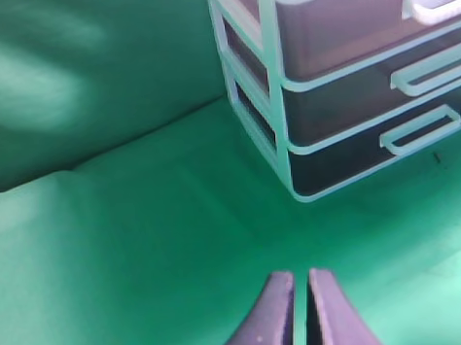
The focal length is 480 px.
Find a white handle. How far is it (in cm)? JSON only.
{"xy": [420, 122], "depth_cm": 58.5}
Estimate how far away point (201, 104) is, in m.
0.710
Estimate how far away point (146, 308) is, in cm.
51.9
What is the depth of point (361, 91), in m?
0.499
